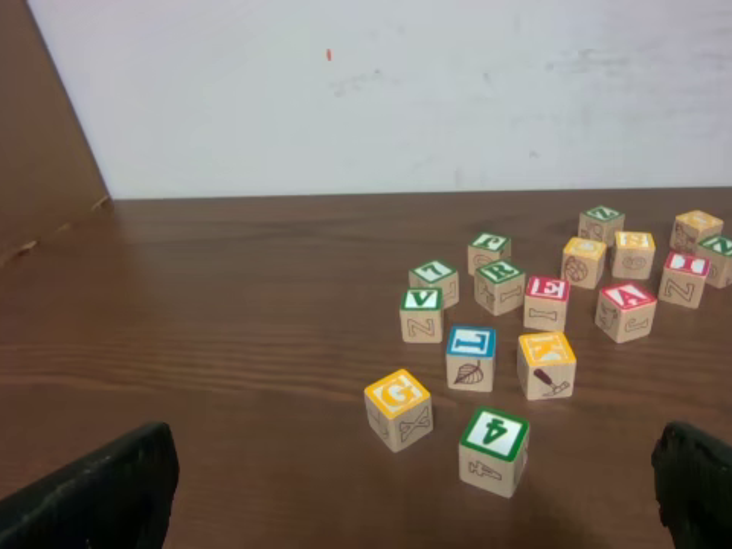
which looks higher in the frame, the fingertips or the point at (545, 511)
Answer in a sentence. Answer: In the frame, the fingertips appear higher than the point at (545, 511).
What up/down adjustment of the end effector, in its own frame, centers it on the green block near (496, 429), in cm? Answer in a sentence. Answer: The up/down offset of the green block near (496, 429) from the tool axis, in gripper coordinates, is 11.7 centimeters down.
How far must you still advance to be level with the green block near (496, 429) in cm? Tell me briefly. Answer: Around 13.0 centimeters forward.
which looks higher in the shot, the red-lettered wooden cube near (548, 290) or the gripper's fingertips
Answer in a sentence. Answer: In the shot, the red-lettered wooden cube near (548, 290) appears higher than the gripper's fingertips.
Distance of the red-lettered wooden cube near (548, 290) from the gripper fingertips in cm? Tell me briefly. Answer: Looks like 29.2 centimeters.
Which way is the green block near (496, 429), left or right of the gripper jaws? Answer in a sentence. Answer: I'd say right.
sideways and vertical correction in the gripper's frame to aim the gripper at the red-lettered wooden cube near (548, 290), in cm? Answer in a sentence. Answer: The gripper should go 10.2 centimeters right and 10.0 centimeters down.
